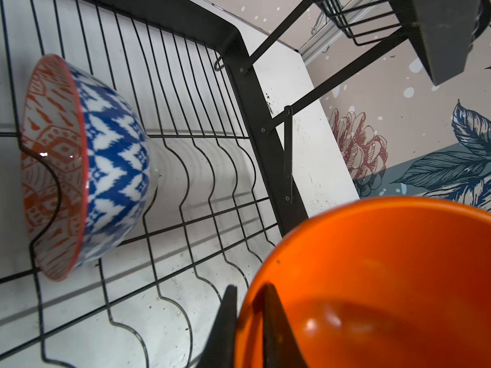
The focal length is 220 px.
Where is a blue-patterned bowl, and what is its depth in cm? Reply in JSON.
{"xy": [101, 163], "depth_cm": 9.7}
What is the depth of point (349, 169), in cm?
67.9
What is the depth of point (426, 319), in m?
0.099
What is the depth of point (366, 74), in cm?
62.1
